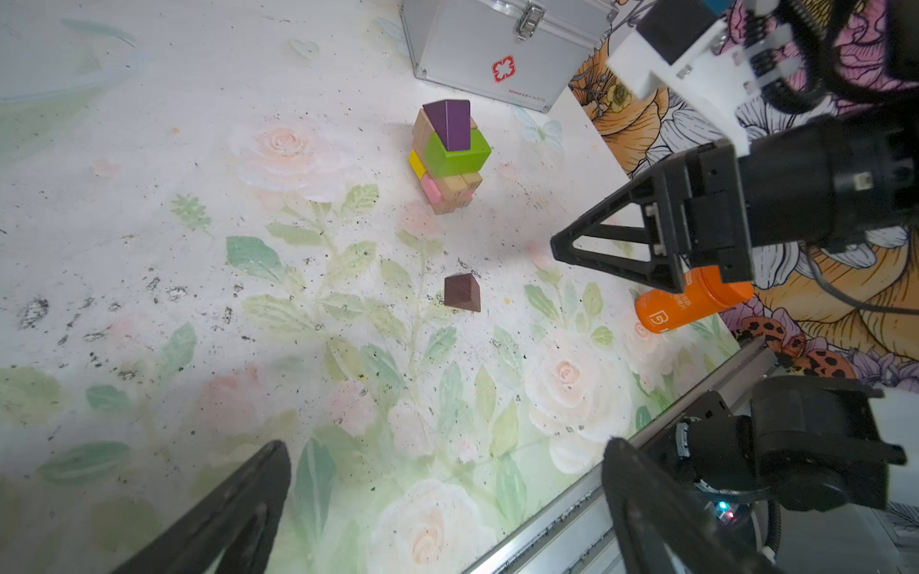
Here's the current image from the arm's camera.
Prompt: 0.7 inches wide hole, the purple block at 448,112 pass or not
Answer in JSON.
Response: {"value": false}

Prompt: Please estimate how far the orange bottle at 665,312 lies from the yellow block at 413,158. I need it in inches. Answer in JSON.
Response: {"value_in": 13.9}

Prompt: How far does the camera sit from the yellow block at 413,158? I need it in inches. Answer in JSON.
Response: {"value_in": 14.3}

